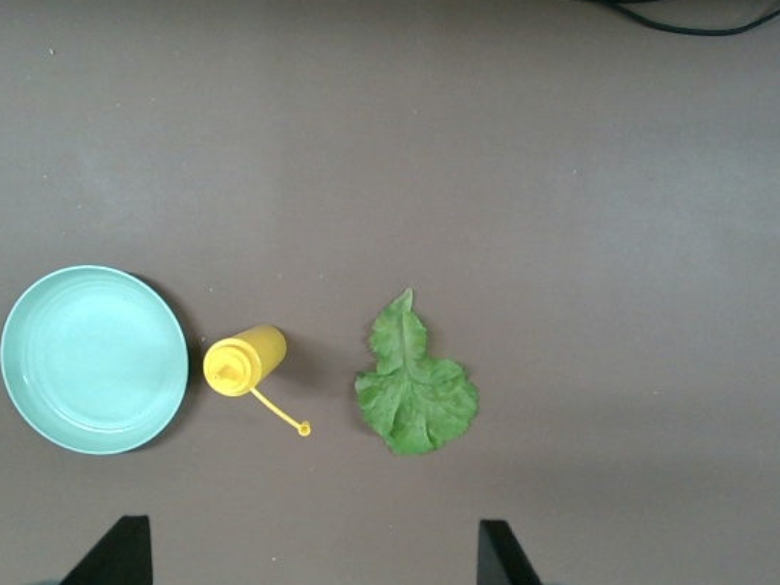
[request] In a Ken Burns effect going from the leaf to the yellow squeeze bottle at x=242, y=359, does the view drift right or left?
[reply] Left
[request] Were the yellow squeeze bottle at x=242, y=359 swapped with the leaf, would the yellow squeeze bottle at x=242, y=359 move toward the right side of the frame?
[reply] Yes
